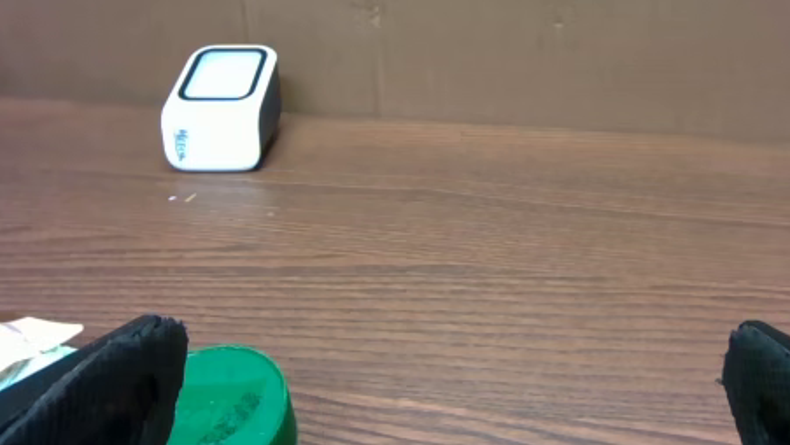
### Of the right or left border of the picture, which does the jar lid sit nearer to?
left

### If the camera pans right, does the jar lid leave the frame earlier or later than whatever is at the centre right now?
earlier

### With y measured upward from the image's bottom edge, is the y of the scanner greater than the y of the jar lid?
yes

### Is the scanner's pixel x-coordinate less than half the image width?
yes

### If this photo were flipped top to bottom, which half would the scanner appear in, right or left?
left

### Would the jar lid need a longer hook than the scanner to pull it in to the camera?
no

